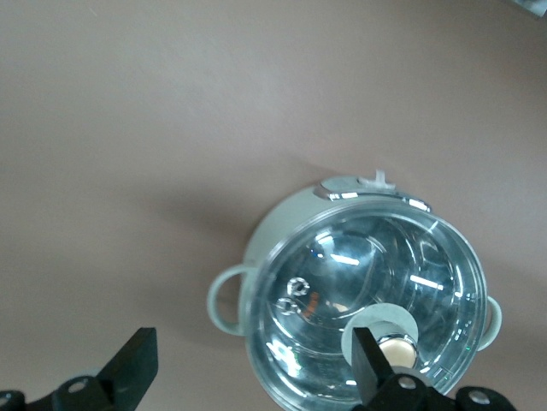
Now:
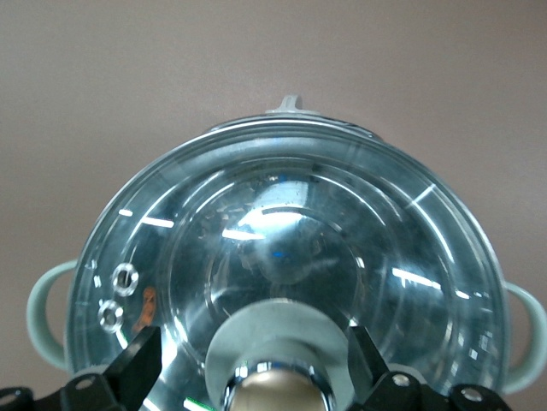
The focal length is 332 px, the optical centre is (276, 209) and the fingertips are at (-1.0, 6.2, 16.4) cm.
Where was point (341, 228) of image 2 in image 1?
[387, 252]
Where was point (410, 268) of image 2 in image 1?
[423, 276]
